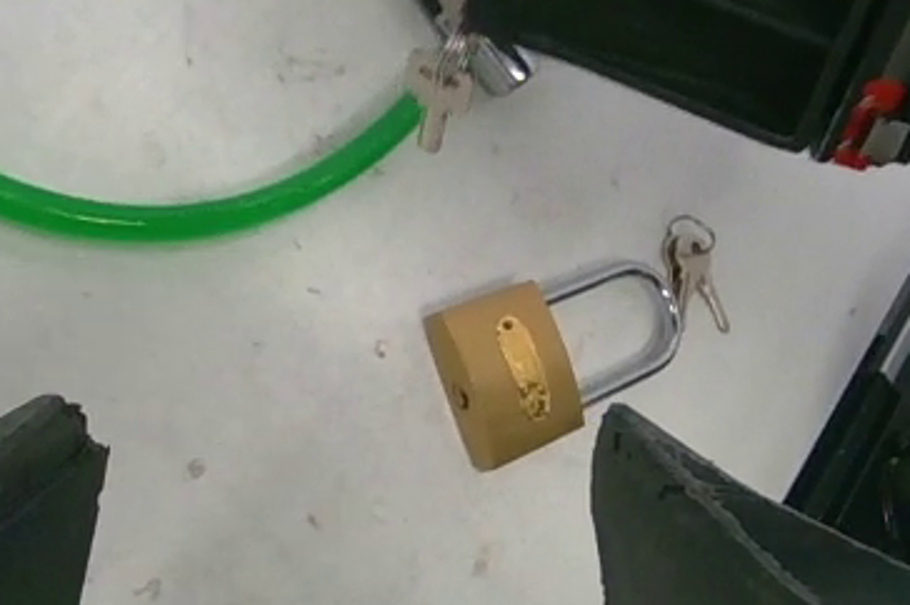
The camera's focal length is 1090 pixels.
### Dragging a cursor across the photo from the left edge to the right edge, which would it pass first, the brass padlock or the small silver key at [691, 241]?
the brass padlock

### Treating the picture as a map oriented with north at the top, which is further south: the small silver key at [691, 241] or the brass padlock?
the brass padlock

### Hit the small silver key at [691, 241] from its right side, as seen in the image: would it move toward the picture's middle?
yes

